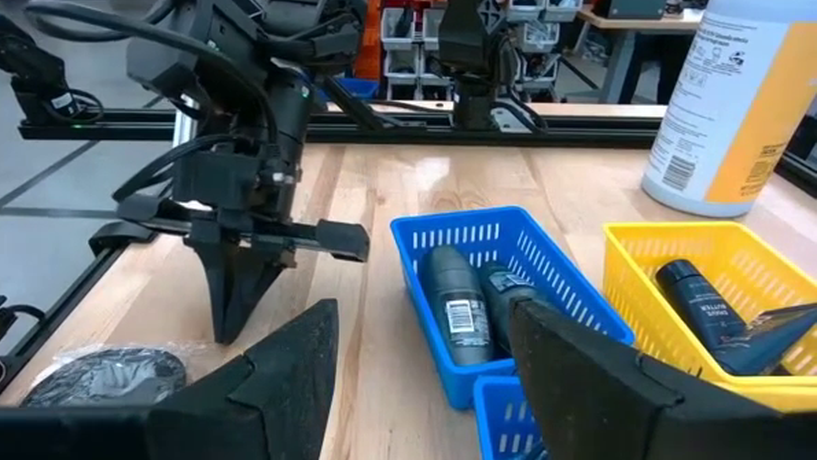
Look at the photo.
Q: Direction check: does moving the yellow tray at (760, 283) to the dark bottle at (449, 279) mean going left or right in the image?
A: Left.
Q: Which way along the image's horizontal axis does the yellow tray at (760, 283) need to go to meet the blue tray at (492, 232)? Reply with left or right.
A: Left.
